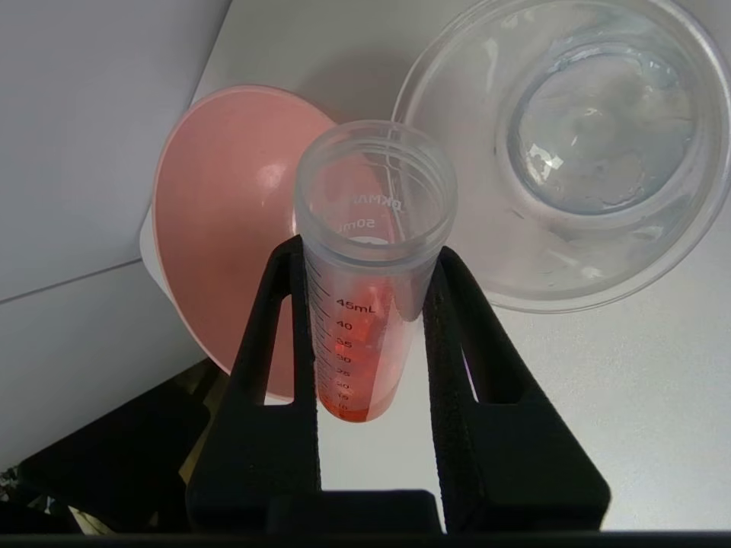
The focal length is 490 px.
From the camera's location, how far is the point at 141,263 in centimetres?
42.5

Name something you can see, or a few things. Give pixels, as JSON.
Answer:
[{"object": "clear beaker", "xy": [572, 151]}]

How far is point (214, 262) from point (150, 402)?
84.1cm

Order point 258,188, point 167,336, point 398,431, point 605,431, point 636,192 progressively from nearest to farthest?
point 636,192 < point 605,431 < point 258,188 < point 398,431 < point 167,336

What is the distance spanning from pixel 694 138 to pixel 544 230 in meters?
0.065

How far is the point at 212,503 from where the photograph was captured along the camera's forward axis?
6.4 centimetres

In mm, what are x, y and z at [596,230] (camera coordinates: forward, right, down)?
(221, 100, -19)

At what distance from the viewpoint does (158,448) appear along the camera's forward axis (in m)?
0.976

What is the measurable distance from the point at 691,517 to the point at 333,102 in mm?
266

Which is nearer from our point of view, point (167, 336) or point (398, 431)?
point (398, 431)

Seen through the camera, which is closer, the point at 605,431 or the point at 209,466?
the point at 209,466

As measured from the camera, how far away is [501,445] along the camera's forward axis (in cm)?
7.3

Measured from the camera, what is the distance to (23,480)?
2.631ft

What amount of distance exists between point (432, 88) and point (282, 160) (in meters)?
0.145

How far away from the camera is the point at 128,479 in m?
0.903

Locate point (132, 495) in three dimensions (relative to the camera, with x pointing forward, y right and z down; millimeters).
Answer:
(904, -447, 424)

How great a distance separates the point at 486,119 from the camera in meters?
0.230

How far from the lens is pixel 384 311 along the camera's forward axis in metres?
0.114
